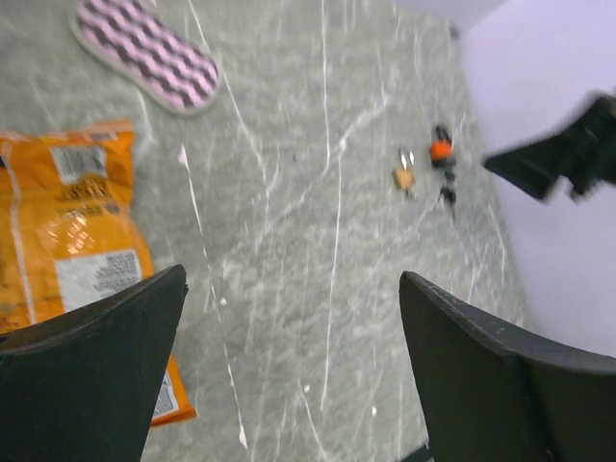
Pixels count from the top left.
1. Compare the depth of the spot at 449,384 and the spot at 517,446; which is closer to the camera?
the spot at 517,446
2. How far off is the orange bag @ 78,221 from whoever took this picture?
30.4 cm
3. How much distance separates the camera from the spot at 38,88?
35.0 cm
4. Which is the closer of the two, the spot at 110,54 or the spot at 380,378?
the spot at 110,54
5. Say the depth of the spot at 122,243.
32.3 cm
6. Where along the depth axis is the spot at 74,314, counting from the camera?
9.4 cm
